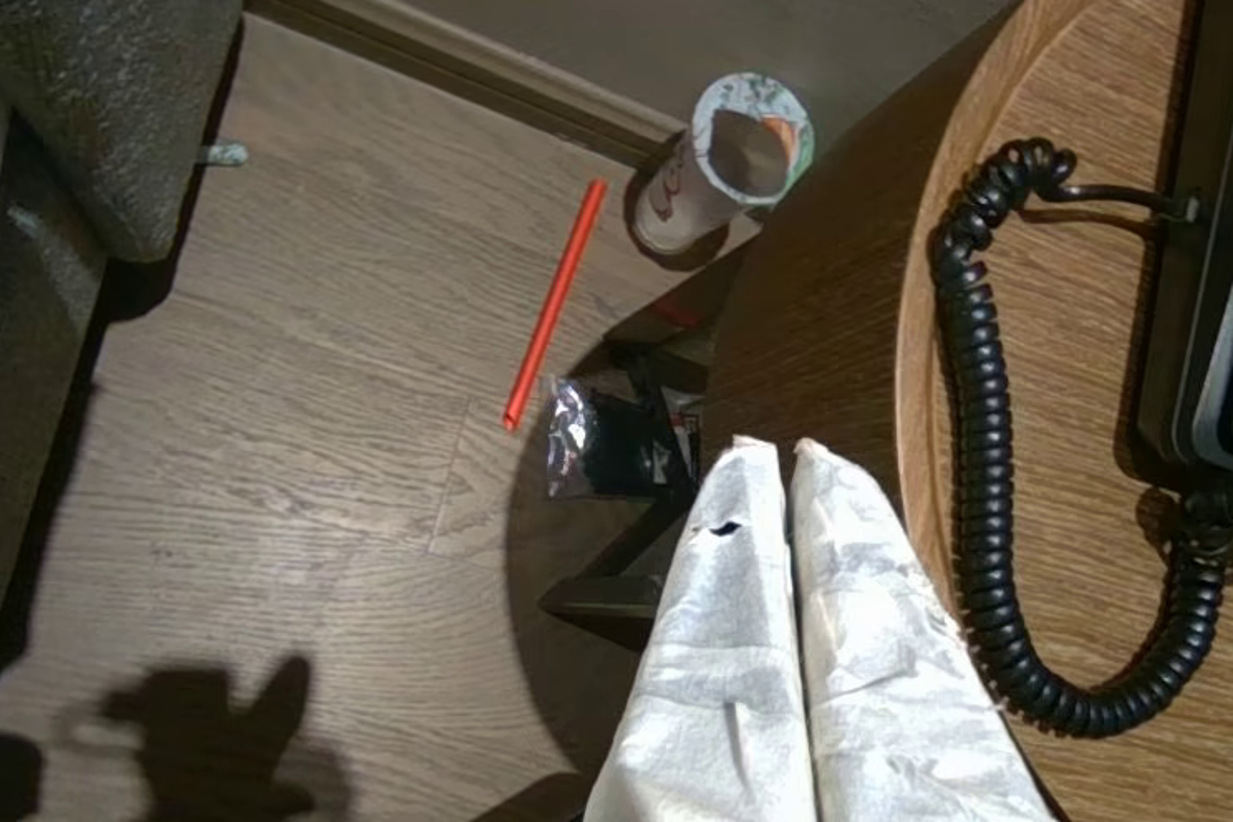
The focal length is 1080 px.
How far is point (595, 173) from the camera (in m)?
0.940
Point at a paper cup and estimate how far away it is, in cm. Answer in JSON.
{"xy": [741, 154], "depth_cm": 79.6}
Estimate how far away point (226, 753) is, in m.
0.818
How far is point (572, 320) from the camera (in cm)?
93.3
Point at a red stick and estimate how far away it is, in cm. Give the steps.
Position in the image: (594, 191)
Edges: (506, 430), (600, 180)
Apparent size = √((600 - 506)² + (430 - 180)²) = 267 px
Real size ≈ 23.7 cm
Distance from the camera = focal length × real size / apparent size = 1080 × 23.7 / 267 = 95.9 cm
